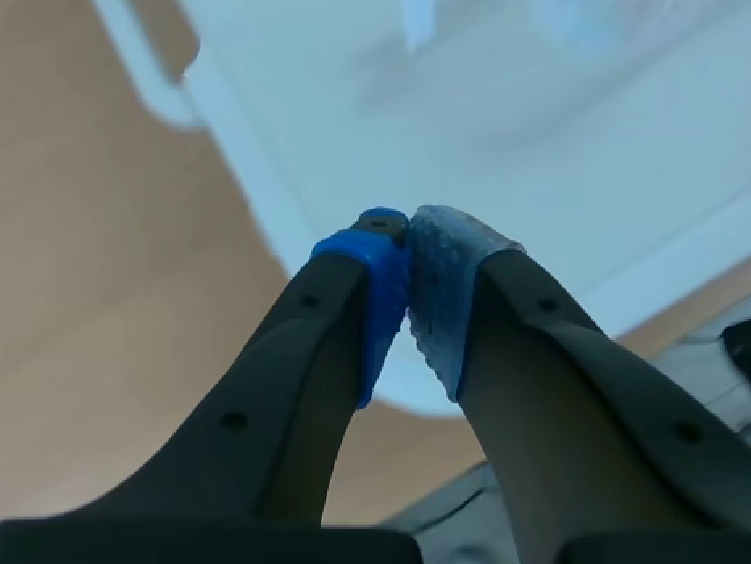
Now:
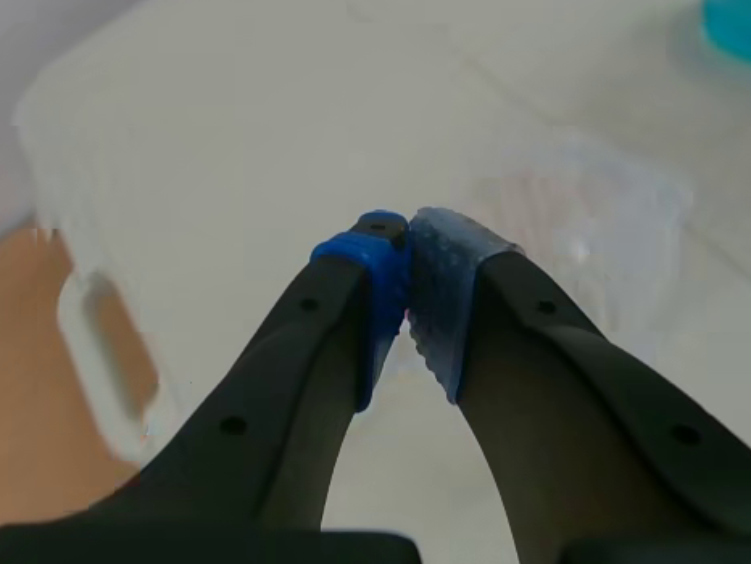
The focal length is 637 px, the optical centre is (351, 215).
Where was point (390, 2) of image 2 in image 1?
out of view
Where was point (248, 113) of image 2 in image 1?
out of view
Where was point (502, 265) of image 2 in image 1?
on the gripper
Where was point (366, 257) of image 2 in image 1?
on the gripper
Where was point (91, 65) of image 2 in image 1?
out of view
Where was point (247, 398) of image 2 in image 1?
on the gripper
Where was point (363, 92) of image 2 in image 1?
out of view
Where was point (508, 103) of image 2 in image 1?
out of view
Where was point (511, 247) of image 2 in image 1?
on the gripper
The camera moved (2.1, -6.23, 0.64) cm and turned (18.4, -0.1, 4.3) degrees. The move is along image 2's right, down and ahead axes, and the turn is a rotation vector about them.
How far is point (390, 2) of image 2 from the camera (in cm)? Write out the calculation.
Match in image 1: out of view, so can't triangulate
Depth ≈ 44.8 cm
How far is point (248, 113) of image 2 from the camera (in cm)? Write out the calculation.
Match in image 1: out of view, so can't triangulate
Depth ≈ 42.8 cm
